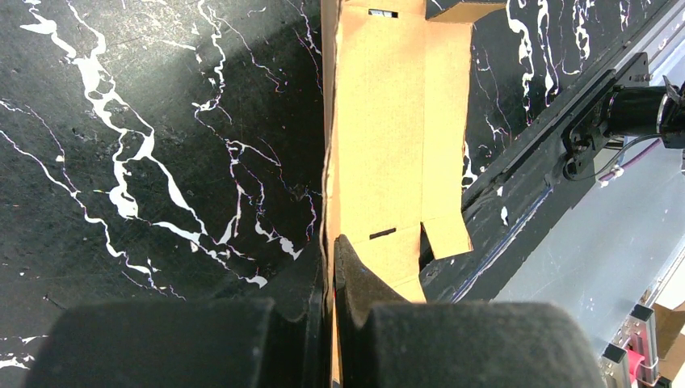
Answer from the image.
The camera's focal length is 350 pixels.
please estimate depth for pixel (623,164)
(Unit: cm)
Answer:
52.3
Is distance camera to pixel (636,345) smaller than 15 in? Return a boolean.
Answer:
false
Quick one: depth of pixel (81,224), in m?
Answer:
0.194
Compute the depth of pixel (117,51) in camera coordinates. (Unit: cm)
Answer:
18.6
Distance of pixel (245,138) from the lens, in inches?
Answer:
9.1
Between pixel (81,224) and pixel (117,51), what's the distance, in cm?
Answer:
9.7
